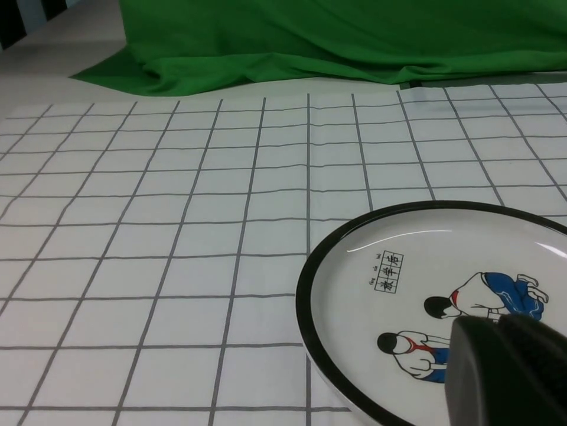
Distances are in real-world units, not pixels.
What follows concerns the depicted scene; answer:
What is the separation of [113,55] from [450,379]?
2.232 feet

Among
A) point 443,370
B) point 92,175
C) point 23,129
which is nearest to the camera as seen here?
point 443,370

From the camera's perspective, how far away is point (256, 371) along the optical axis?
0.911ft

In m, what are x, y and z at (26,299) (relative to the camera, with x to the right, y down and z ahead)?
(-0.160, 0.054, 0.334)

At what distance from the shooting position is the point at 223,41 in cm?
61.9

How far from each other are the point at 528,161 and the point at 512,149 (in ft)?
0.072

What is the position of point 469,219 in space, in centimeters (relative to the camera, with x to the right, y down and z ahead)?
(12.1, 0.4, 34.9)

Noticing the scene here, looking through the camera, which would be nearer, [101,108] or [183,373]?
[183,373]

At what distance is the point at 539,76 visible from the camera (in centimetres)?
58.0

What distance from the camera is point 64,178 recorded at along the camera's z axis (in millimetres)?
454

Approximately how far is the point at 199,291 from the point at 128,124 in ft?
0.891

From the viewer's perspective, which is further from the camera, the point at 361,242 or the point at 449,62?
the point at 449,62

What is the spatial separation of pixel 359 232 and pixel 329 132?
0.183m

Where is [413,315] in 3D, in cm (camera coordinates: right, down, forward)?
(7.2, 5.7, 29.6)

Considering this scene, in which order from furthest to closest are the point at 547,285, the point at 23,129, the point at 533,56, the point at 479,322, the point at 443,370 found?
the point at 533,56 → the point at 23,129 → the point at 547,285 → the point at 443,370 → the point at 479,322

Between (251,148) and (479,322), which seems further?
(251,148)

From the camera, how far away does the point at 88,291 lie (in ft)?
1.102

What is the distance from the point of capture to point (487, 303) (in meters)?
0.302

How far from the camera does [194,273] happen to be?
1.132ft

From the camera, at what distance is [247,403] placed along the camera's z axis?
0.262m

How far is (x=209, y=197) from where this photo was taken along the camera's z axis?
41.9 cm

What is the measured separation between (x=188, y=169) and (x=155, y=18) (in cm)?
24.8

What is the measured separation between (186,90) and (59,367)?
37.5 centimetres
